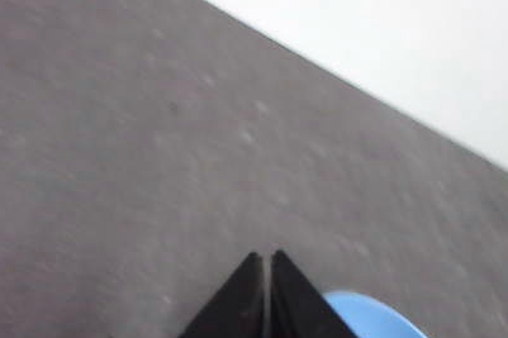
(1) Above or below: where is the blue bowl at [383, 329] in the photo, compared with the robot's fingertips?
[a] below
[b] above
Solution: [a] below
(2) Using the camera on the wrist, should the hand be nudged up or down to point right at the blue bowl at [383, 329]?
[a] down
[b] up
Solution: [a] down
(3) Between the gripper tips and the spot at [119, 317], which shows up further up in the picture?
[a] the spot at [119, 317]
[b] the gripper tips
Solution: [b] the gripper tips
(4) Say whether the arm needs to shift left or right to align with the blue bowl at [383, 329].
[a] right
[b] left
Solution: [a] right
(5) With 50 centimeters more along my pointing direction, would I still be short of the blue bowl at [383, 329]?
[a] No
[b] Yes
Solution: [a] No
